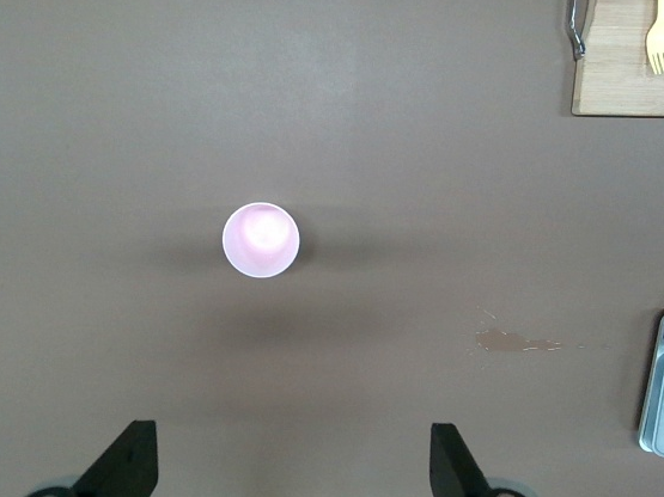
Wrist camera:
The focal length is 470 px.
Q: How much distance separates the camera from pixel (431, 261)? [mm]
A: 564 mm
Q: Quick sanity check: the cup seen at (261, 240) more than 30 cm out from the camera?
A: Yes
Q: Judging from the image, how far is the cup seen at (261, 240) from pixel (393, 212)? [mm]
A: 157 mm
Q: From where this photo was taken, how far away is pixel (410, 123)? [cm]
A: 52.8 cm
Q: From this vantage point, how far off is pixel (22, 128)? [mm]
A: 499 mm
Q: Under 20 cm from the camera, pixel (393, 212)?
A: No
